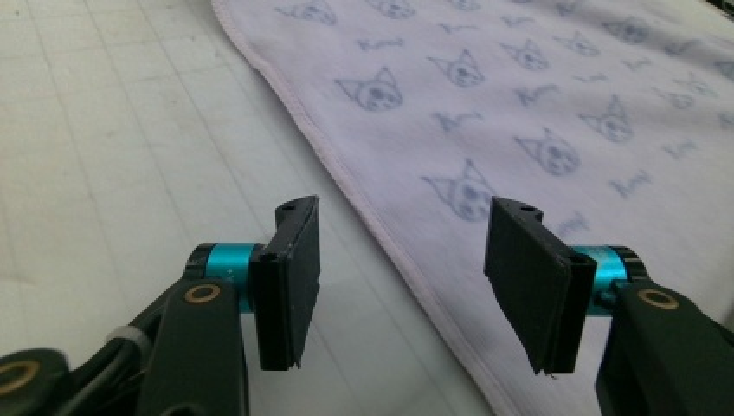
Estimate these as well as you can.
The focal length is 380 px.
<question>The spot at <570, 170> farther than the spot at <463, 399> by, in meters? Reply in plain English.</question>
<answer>Close to 0.067 m.</answer>
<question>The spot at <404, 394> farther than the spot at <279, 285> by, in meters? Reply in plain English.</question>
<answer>Close to 0.032 m.</answer>
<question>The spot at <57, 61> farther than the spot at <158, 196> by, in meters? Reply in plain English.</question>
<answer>Close to 0.022 m.</answer>
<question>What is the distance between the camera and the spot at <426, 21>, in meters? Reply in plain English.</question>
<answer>Somewhere near 0.218 m.</answer>
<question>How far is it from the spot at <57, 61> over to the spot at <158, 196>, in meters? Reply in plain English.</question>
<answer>Looks like 0.075 m.</answer>
